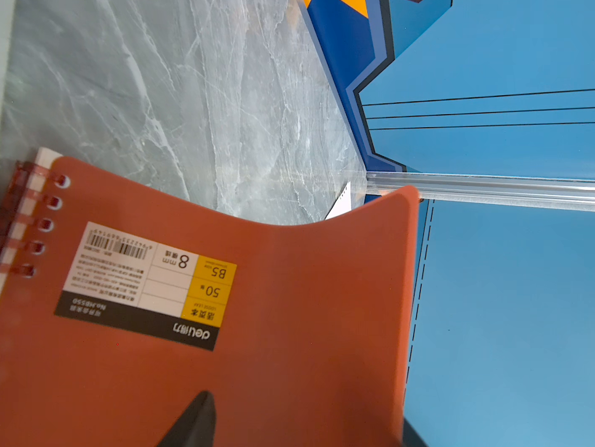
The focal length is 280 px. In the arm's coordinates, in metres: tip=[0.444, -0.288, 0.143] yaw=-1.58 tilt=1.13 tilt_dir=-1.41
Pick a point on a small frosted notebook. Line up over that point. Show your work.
Small frosted notebook: at (151, 300)
Spot straight below the gripper: (156, 349)
Gap right in the image ≈ 0.008 m
Gap up in the image ≈ 0.017 m
Image right, in the arm's axes = (cos(yaw), sin(yaw)) = (cos(-1.58), sin(-1.58)) = (-0.009, -1.000)
Image up, in the arm's axes = (-sin(yaw), cos(yaw)) = (1.000, -0.009)
Move = gap right × image right + gap up × image up = 0.008 × (-0.009, -1.000) + 0.017 × (1.000, -0.009) = (0.017, -0.008) m
Goal = tip + move = (0.444, -0.288) + (0.017, -0.008) = (0.461, -0.296) m
Distance to move = √(0.017² + (-0.008)²) = 0.019 m
Already lined up (within 0.02 m)? 0.019 < 0.02, so yes
